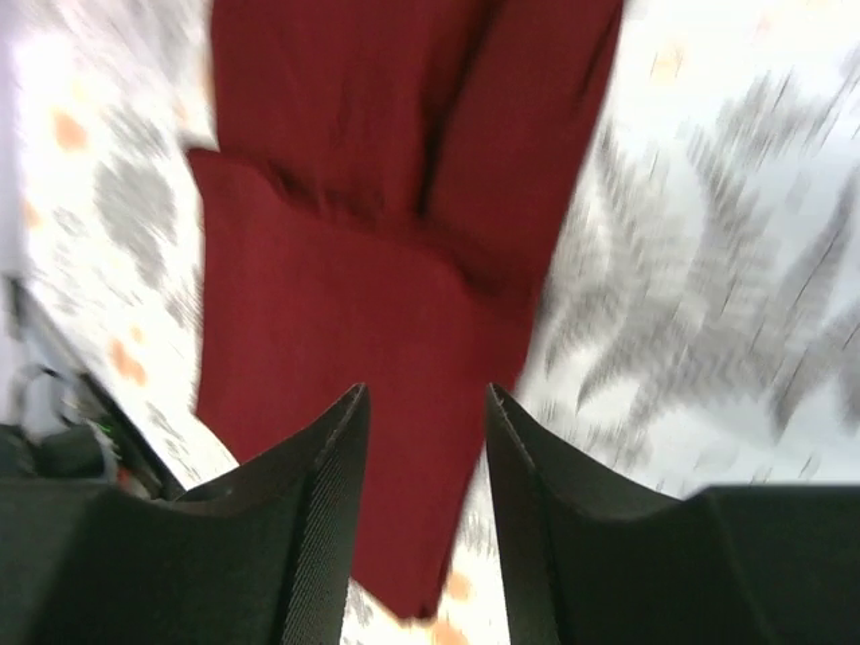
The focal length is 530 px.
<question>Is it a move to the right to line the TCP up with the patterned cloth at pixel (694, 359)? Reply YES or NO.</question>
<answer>YES.</answer>
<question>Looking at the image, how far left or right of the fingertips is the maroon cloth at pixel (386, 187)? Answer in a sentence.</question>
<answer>Taken left-right from the claw, the maroon cloth at pixel (386, 187) is located 1.9 centimeters to the left.</answer>
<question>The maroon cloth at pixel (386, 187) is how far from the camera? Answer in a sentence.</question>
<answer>From the lens, the maroon cloth at pixel (386, 187) is about 24.2 centimeters away.</answer>
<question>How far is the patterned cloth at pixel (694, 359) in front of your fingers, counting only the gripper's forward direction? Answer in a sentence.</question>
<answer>The approach-axis offset between the TCP and the patterned cloth at pixel (694, 359) is 2.6 centimeters.</answer>
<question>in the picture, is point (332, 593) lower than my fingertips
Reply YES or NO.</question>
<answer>YES.</answer>
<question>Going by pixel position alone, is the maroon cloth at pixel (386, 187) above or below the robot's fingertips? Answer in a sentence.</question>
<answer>The maroon cloth at pixel (386, 187) appears above the robot's fingertips in the photo.</answer>
